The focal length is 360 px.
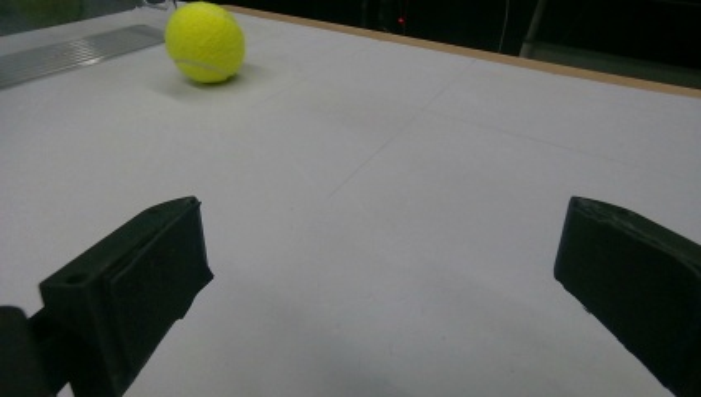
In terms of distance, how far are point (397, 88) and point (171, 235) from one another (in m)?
0.288

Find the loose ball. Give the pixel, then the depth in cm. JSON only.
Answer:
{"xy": [205, 42], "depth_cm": 29.1}

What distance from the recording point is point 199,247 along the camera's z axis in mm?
86

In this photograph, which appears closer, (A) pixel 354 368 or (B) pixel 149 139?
(A) pixel 354 368

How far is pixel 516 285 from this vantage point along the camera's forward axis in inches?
6.40

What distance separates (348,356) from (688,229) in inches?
7.74

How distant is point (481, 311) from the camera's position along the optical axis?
0.498ft

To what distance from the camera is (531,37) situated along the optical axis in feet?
4.666

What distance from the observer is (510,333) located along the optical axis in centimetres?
14.5

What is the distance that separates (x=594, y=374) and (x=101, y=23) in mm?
614

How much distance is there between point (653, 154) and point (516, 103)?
10.4 centimetres

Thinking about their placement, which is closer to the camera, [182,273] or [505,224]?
[182,273]

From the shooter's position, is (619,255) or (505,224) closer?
(619,255)

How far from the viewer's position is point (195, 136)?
25.8 centimetres

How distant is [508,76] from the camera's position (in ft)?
1.157

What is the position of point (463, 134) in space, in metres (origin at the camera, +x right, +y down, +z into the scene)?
(0.085, -0.048, 0.265)

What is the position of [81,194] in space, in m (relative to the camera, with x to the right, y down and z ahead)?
(-0.155, -0.003, 0.207)

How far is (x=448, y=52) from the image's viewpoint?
1.414 ft
